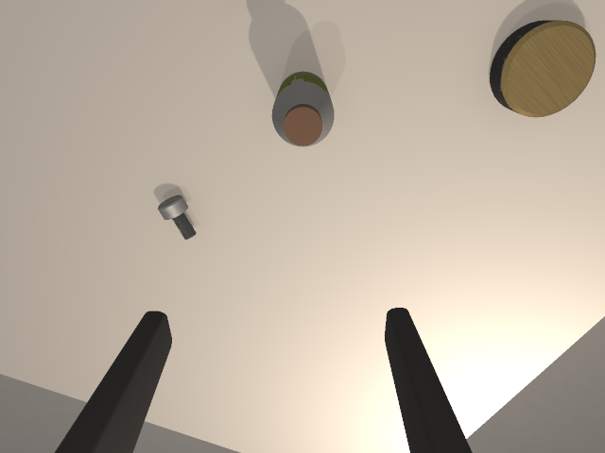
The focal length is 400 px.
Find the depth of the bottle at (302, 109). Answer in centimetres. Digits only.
30.3
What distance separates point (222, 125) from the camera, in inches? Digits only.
17.0
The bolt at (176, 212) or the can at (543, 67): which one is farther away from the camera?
bolt
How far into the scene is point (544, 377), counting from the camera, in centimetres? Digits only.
173.5
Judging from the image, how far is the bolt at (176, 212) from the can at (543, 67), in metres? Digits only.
0.393
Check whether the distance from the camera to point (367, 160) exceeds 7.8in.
Yes.
